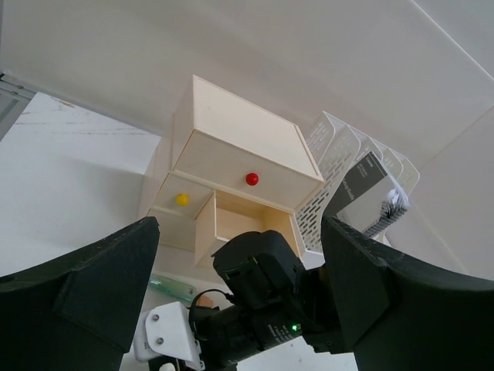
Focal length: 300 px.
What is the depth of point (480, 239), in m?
0.82
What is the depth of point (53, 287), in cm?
7.1
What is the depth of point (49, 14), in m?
0.57
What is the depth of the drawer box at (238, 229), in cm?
52.0
